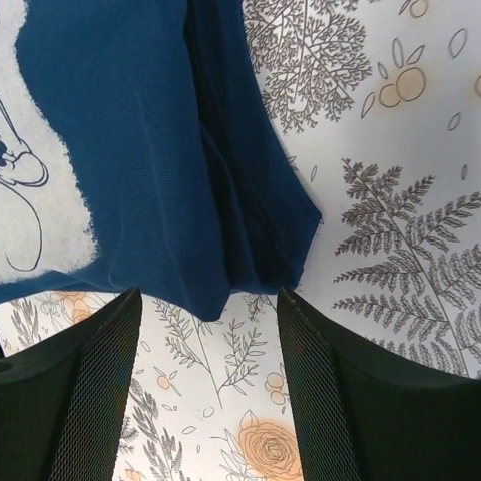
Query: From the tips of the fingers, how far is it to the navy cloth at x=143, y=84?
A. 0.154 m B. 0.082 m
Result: B.
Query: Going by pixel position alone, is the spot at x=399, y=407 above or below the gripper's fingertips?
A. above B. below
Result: B.
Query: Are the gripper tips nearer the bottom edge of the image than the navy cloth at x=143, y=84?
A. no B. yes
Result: B.
